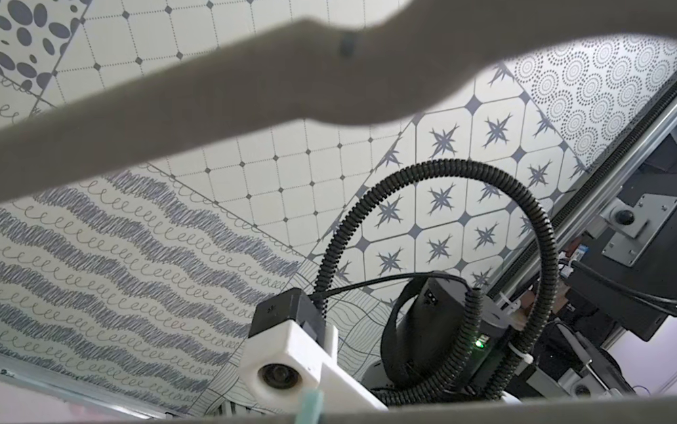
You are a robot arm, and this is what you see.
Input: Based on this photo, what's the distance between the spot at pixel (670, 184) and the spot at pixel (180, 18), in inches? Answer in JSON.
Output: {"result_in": 28.8}
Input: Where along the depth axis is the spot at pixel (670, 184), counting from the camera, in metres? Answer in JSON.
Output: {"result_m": 0.730}
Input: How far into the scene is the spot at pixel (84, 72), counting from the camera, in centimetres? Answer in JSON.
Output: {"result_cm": 44.7}
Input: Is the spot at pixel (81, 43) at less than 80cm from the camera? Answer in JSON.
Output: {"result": true}
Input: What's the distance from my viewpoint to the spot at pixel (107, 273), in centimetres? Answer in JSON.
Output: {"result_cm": 54.2}
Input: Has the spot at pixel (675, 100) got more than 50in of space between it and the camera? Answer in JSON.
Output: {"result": false}
